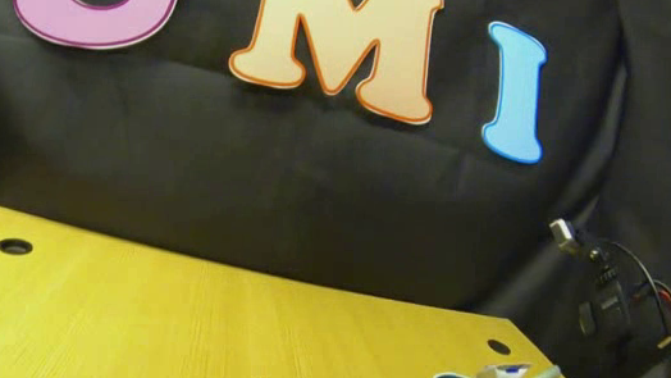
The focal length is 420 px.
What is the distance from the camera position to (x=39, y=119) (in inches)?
18.83

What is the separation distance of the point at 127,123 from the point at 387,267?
51.0 cm

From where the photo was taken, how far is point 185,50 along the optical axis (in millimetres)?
531

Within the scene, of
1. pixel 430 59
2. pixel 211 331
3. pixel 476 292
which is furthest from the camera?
pixel 476 292

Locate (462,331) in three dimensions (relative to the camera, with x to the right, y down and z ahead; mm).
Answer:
(263, 276, 708)

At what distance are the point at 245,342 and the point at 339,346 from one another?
137mm

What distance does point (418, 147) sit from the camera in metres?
0.685

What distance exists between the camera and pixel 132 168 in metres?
0.549

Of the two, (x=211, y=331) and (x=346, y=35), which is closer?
(x=211, y=331)

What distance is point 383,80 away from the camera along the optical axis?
2.115 feet

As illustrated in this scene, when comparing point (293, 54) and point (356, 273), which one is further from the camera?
point (356, 273)

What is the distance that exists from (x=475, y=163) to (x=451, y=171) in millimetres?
57

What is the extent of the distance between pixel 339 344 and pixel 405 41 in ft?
1.722

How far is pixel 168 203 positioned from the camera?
58.2cm

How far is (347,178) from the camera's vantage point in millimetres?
659

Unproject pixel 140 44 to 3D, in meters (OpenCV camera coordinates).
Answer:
(-0.255, -0.243, 0.505)

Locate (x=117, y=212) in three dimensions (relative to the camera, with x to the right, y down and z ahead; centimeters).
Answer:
(-33.1, 3.8, 56.0)

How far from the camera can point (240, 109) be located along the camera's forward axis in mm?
581

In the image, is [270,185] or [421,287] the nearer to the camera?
[270,185]

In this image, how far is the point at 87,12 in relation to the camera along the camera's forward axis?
18.16 inches

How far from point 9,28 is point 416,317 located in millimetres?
856

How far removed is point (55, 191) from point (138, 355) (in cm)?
35.8

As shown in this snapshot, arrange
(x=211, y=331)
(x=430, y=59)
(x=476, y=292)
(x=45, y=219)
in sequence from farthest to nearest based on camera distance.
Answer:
(x=476, y=292)
(x=430, y=59)
(x=45, y=219)
(x=211, y=331)
